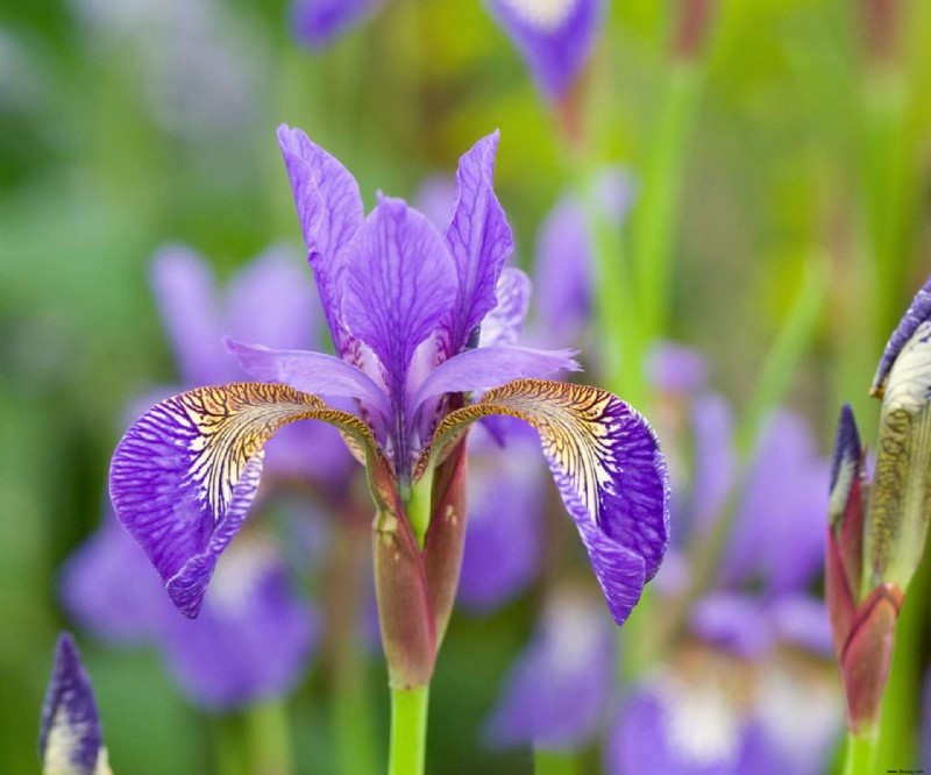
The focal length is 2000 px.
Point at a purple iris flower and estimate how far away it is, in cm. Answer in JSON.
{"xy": [399, 406], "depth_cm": 27.6}
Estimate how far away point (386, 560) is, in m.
0.262
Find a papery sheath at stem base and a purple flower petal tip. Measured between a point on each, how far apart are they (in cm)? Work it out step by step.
Papery sheath at stem base: at (400, 590), depth ≈ 26.3 cm
Purple flower petal tip: at (476, 243), depth ≈ 27.1 cm
Gap across the image ≈ 4.7 cm
Depth gap = 27.1 - 26.3 = 0.8 cm
Straight-line distance = √(gap across the image² + depth gap²) = √(4.7² + 0.8²) = 4.8 cm
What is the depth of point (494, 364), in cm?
25.7
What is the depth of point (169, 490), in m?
0.253
